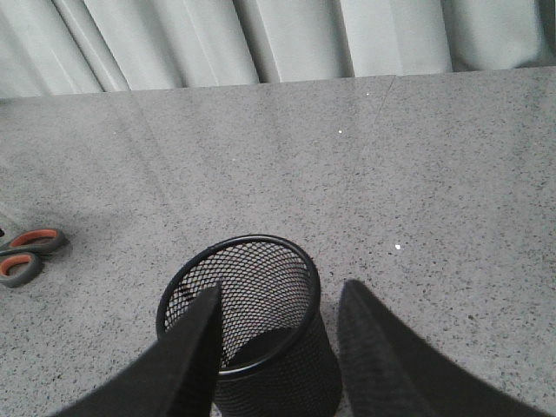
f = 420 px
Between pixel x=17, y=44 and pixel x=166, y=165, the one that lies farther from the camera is pixel x=17, y=44.
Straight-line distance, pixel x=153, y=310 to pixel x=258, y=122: 29.8 cm.
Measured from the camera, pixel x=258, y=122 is 56.9 cm away.
